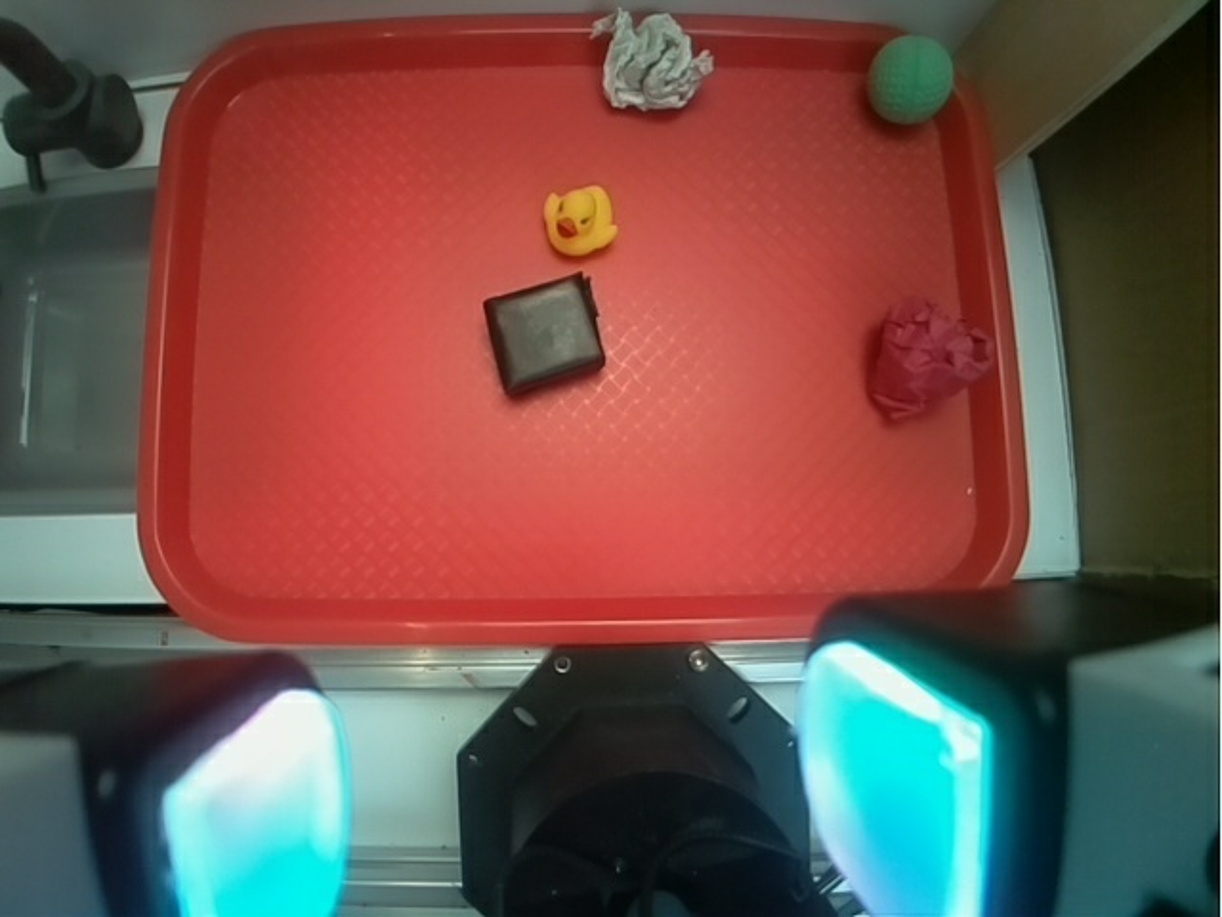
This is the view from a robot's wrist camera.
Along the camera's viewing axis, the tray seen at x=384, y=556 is 11.4 inches out.
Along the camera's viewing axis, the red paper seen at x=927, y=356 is 10.4 inches out.
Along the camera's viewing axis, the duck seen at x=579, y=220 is 11.0 inches out.
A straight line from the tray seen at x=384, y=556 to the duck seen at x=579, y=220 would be 6.9 inches long.
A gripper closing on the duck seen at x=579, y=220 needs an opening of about 1.3 inches.
